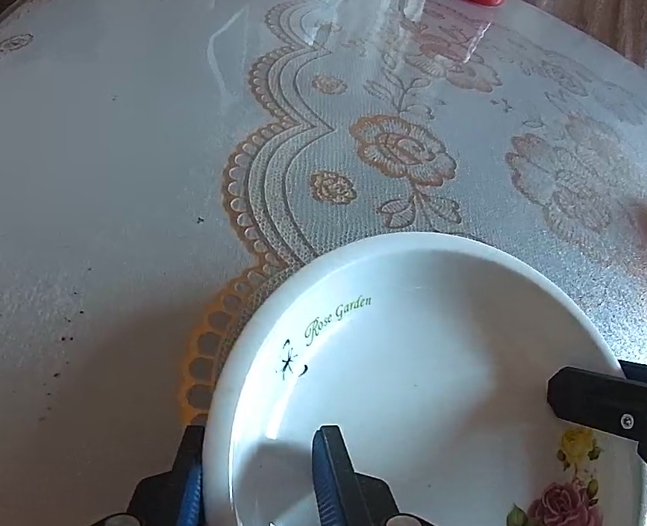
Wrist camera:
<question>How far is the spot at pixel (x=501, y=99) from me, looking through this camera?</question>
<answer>approx. 30.7 cm</answer>
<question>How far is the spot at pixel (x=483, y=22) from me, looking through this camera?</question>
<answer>approx. 41.9 cm</answer>
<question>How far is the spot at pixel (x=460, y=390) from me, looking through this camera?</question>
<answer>approx. 14.8 cm</answer>
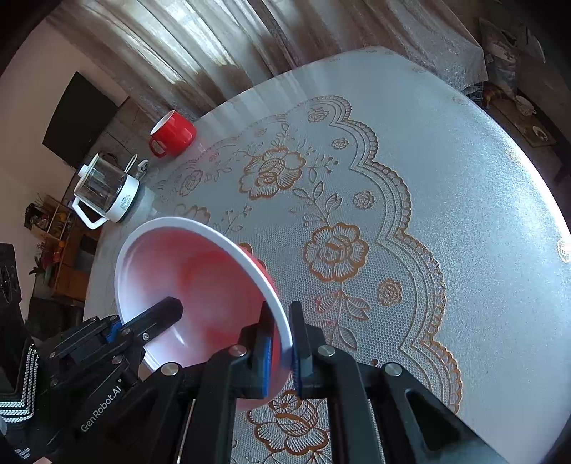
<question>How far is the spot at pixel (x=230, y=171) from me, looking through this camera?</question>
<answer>approx. 30.5 cm</answer>
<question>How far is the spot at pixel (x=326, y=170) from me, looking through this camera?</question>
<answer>approx. 22.6 cm</answer>
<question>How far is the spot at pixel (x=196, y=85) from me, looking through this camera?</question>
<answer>approx. 115.1 cm</answer>
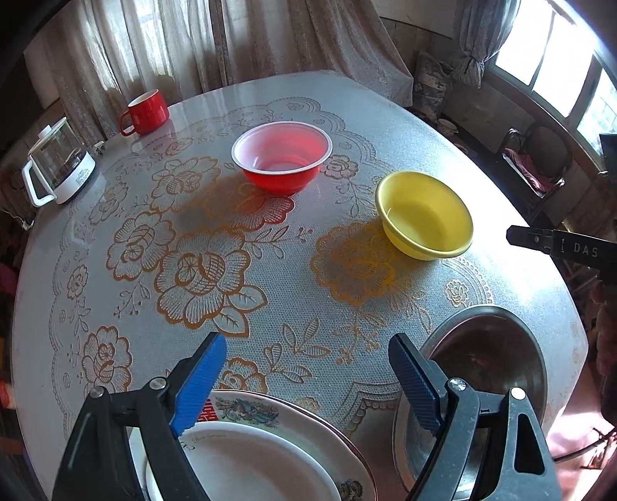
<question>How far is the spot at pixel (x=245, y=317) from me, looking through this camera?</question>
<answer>approx. 20.6 cm</answer>
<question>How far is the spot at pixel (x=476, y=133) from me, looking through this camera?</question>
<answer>approx. 154.8 cm</answer>
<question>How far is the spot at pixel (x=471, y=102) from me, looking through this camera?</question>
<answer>approx. 138.3 cm</answer>
